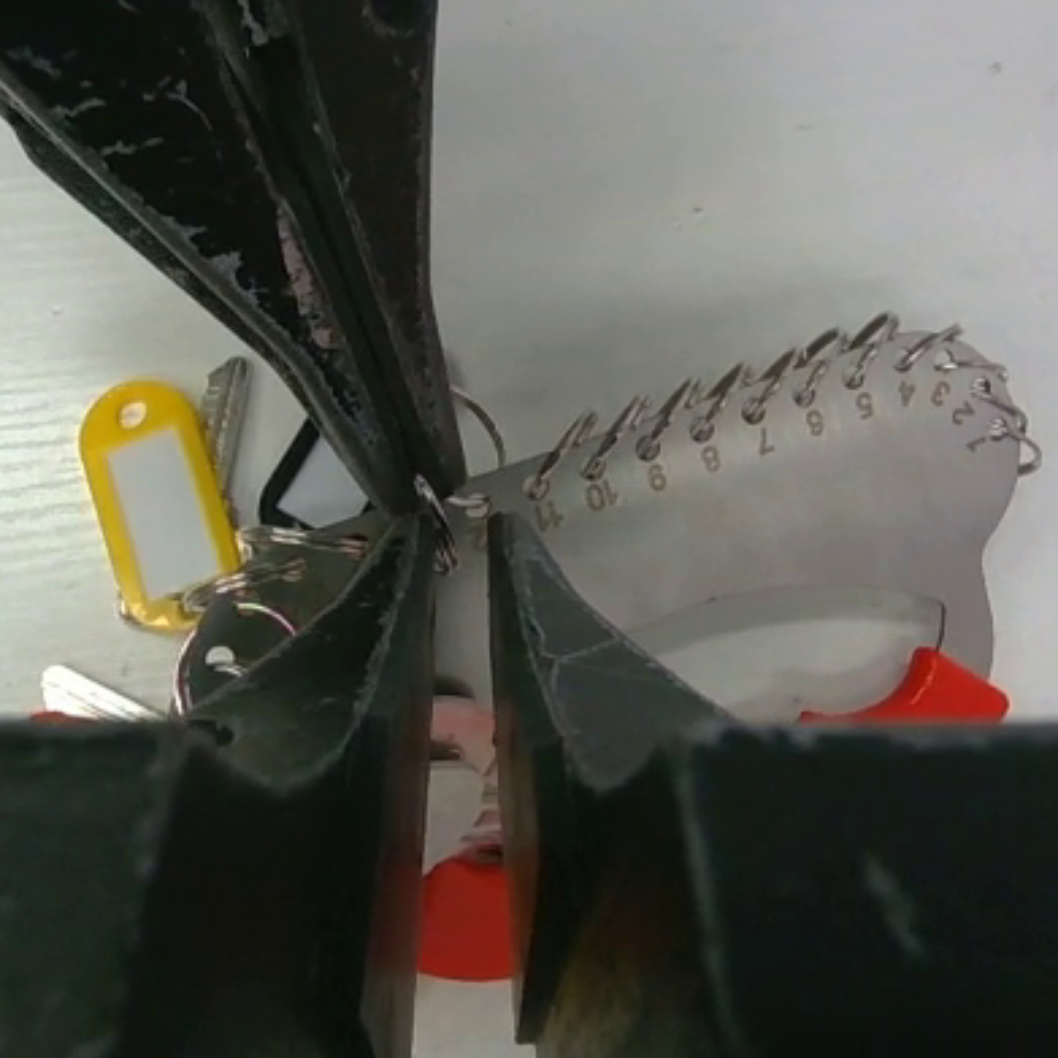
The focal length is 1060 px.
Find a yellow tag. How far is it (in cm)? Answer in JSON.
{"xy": [142, 442], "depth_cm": 19.7}
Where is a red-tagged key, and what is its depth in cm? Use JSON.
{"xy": [937, 691], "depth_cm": 19.3}
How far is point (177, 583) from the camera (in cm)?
19.1
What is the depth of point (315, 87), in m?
0.100
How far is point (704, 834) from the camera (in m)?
0.034
